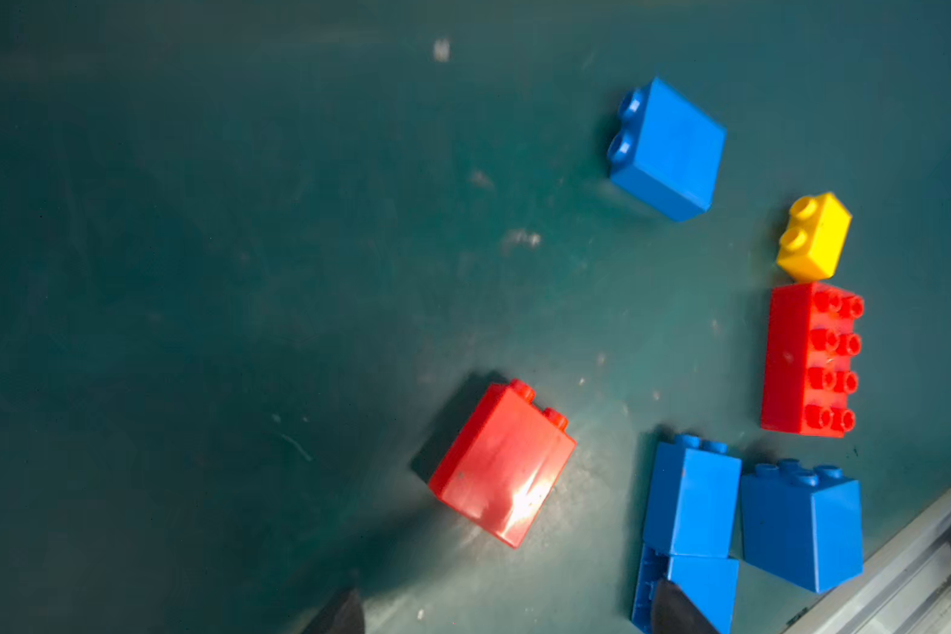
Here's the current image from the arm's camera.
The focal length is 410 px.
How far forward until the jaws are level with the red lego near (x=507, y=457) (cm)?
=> 3.8
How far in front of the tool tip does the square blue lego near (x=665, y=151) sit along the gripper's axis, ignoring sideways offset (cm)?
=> 9.8
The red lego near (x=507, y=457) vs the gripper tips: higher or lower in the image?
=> Higher.
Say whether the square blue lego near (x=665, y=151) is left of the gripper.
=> No.
